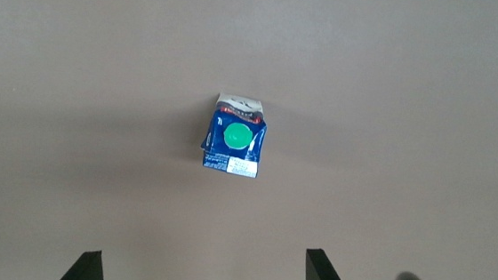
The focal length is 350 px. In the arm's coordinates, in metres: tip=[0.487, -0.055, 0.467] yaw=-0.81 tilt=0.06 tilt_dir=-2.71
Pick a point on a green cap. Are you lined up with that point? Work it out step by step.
Green cap: at (237, 133)
Where the gripper would land: (220, 139)
Error right in the image ≈ 0.020 m
Error up in the image ≈ 0.007 m
Image right, in the arm's axes = (cos(yaw), sin(yaw)) = (cos(-0.81), sin(-0.81)) = (0.689, -0.724)
Image up, in the arm's axes = (-sin(yaw), cos(yaw)) = (0.724, 0.689)
Move = error right * image right + error up * image up = 0.020 * (0.689, -0.724) + 0.007 * (0.724, 0.689) = (0.019, -0.010) m
New position = tip + move = (0.487, -0.055) + (0.019, -0.010) = (0.506, -0.065) m
Length of the move = sqrt(0.019^2 + (-0.010)^2) = 0.021 m
Lined up (within 0.02 m)? 0.021 >= 0.02, so no
